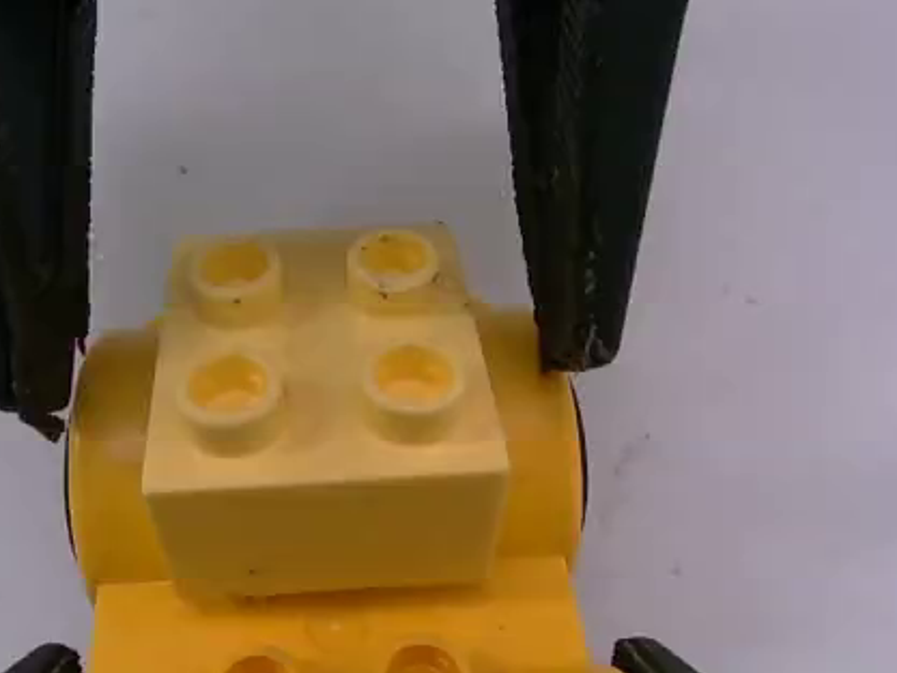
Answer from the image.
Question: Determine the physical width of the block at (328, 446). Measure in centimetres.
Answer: 3.3 centimetres.

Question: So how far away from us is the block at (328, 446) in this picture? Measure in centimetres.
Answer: 7.8 centimetres.

